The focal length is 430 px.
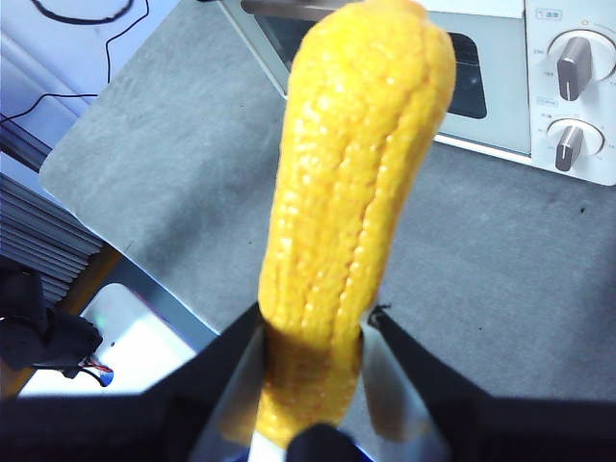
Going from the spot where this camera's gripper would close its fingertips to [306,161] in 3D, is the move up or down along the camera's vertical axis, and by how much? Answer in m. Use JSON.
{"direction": "up", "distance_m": 0.041}

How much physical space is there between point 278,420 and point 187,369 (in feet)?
0.065

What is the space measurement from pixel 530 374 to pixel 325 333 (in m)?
0.277

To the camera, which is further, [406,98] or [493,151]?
[493,151]

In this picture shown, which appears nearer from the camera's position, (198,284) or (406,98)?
(406,98)

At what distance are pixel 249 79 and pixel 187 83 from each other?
126mm

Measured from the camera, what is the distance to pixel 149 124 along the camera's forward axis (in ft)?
2.229

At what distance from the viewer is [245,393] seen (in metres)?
0.081

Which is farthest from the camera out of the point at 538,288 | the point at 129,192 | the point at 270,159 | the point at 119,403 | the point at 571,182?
the point at 129,192

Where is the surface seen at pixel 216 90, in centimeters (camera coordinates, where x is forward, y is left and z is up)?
(64.8, 14.8, 20.7)

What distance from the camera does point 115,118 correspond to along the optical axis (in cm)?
72.9

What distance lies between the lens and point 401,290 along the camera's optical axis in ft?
1.288

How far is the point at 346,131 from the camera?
3.67 inches

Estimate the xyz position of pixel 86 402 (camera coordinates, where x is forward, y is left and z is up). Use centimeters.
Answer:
(5.7, 3.0, -2.3)

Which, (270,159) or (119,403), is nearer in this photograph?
(119,403)

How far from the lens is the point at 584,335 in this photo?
0.320 meters

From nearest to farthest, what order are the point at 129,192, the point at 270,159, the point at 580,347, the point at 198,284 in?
the point at 580,347 → the point at 198,284 → the point at 270,159 → the point at 129,192

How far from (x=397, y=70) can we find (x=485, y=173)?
0.353 m

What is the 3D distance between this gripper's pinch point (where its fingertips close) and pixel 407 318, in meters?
0.263

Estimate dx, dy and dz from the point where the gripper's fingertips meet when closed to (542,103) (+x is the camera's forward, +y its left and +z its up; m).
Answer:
(0.166, -0.156, 0.113)

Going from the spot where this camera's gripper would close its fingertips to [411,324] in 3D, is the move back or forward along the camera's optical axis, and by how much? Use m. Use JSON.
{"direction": "forward", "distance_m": 0.241}

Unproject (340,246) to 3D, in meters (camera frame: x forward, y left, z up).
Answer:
(0.102, -0.006, -0.004)

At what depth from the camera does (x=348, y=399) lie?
8.5 centimetres

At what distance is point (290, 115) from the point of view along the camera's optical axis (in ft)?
0.329

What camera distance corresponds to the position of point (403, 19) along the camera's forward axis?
93 millimetres

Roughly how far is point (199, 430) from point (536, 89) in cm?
31.1
